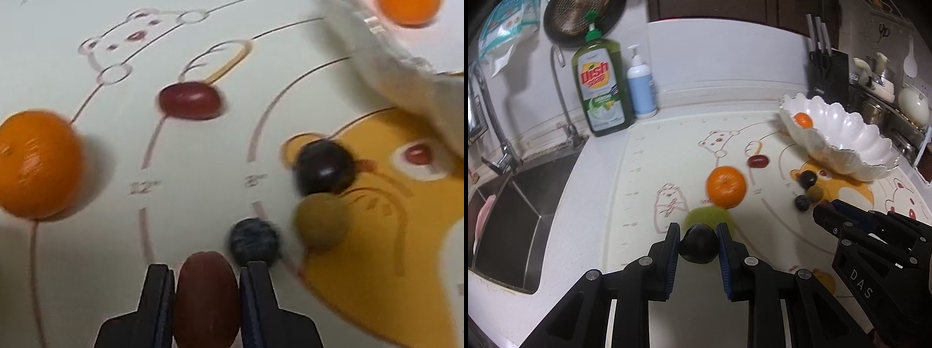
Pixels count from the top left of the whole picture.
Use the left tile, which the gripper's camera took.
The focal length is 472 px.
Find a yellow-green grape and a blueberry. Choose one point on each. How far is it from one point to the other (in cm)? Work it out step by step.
Yellow-green grape: at (319, 219), depth ≈ 17.4 cm
Blueberry: at (253, 237), depth ≈ 17.4 cm
Difference in the image plane ≈ 2.6 cm
Depth difference = 17.4 − 17.4 = 0.0 cm
Total distance = √(difference in the image plane² + depth difference²) = √(2.6² + 0.0²) = 2.6 cm
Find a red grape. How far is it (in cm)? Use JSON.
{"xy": [205, 303], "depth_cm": 11.1}
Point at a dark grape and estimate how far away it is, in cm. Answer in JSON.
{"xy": [323, 164], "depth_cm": 19.0}
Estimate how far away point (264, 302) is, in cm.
9.8
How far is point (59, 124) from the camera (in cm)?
19.4
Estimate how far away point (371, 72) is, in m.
0.203
